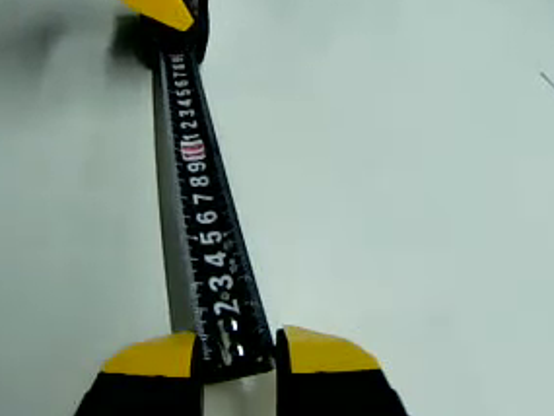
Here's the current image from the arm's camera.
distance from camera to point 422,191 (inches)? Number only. 8.4
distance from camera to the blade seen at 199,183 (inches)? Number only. 6.7
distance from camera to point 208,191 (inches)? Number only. 6.6
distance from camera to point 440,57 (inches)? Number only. 12.9
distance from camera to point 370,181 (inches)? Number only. 8.3
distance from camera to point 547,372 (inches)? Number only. 5.9
